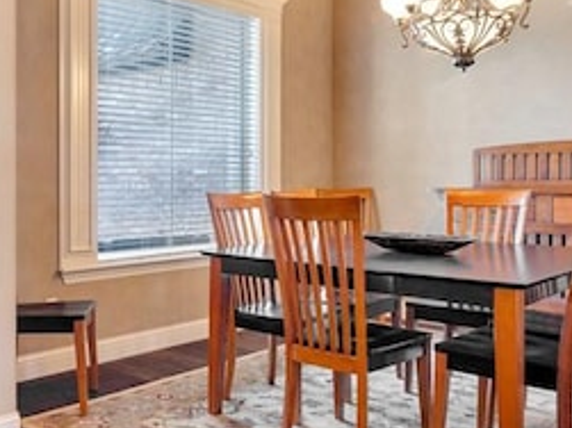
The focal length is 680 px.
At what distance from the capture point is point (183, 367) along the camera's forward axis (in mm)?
3828

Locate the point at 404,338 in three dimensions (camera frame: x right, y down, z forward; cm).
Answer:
(43, 48, 284)

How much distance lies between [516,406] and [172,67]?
2859 mm

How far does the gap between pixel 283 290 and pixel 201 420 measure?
0.77 metres

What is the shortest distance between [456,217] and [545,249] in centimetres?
76

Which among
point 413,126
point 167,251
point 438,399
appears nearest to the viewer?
point 438,399

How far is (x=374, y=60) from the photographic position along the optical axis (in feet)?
18.2

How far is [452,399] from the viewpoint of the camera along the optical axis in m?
3.56

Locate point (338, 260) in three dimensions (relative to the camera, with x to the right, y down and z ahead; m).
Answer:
(0.17, 0.16, 2.54)

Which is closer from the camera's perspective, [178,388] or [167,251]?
[178,388]

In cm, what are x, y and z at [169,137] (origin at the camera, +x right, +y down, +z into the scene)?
(-76, -49, 431)

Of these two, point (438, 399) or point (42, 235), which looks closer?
point (438, 399)

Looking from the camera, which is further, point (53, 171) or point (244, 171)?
point (244, 171)

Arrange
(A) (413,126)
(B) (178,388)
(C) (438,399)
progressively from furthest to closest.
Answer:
(A) (413,126) > (B) (178,388) > (C) (438,399)

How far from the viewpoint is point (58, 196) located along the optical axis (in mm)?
3624

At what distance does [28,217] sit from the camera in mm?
3497

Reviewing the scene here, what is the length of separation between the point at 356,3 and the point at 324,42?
0.39 metres

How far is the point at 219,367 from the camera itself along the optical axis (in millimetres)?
3083

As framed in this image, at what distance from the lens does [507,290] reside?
2.36 metres

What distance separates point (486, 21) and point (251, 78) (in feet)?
6.27

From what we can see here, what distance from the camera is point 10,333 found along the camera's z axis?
8.53 ft

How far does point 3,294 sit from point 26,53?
149cm

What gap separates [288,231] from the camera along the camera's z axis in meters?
2.64
